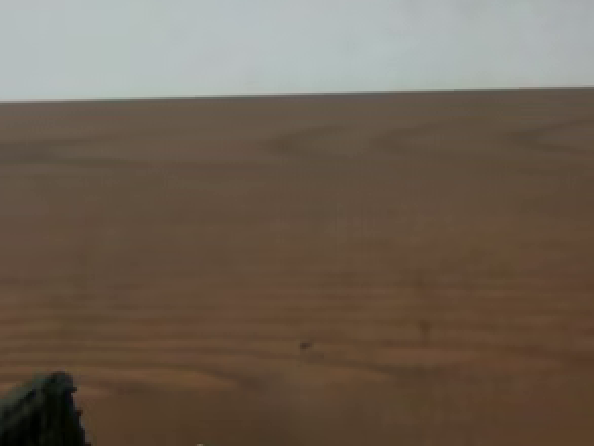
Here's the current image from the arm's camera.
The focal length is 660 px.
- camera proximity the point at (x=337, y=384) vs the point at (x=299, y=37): The point at (x=337, y=384).
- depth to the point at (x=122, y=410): 32.0cm.
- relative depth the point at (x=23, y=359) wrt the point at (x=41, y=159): -17.9cm.
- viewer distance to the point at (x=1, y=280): 40.9cm.
